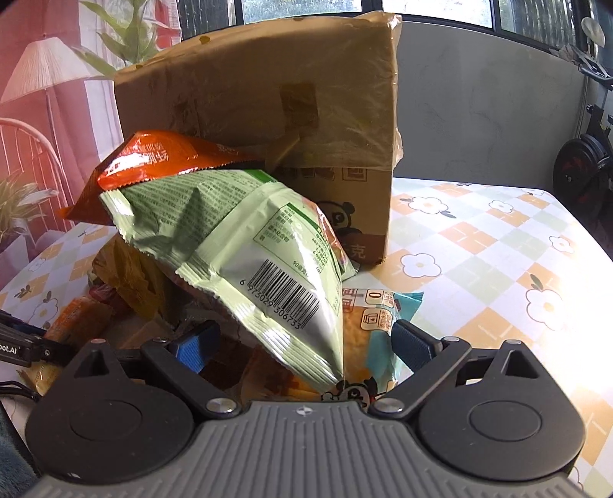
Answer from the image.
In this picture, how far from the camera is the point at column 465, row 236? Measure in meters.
approximately 0.296 m
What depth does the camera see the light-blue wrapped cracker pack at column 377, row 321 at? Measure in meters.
approximately 0.161 m
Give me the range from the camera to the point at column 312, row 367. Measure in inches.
approximately 4.8 in
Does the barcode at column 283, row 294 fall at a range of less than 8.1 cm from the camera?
nope
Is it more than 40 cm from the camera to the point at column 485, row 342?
nope
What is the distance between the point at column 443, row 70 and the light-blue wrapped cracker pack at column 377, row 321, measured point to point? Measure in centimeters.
approximately 147.3 cm
